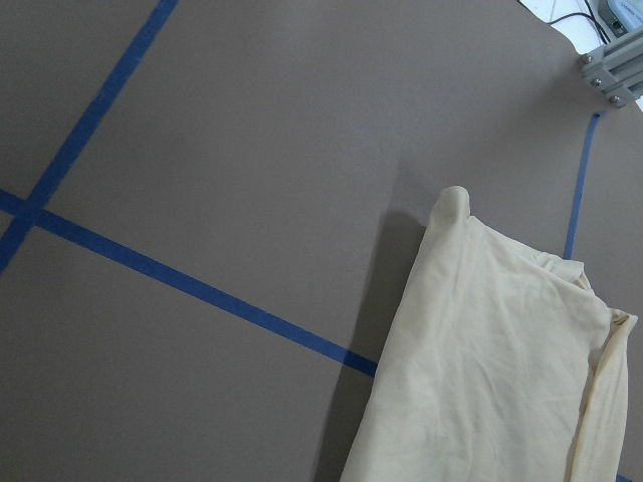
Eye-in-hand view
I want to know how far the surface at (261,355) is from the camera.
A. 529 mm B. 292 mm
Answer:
B. 292 mm
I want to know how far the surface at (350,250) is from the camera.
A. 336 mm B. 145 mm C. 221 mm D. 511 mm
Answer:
A. 336 mm
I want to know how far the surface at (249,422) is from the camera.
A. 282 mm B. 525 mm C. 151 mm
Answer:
A. 282 mm
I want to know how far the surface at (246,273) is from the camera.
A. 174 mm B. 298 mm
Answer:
B. 298 mm
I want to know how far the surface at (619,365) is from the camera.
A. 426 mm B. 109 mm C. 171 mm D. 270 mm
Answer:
A. 426 mm
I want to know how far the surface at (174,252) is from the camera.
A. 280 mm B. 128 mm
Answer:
A. 280 mm
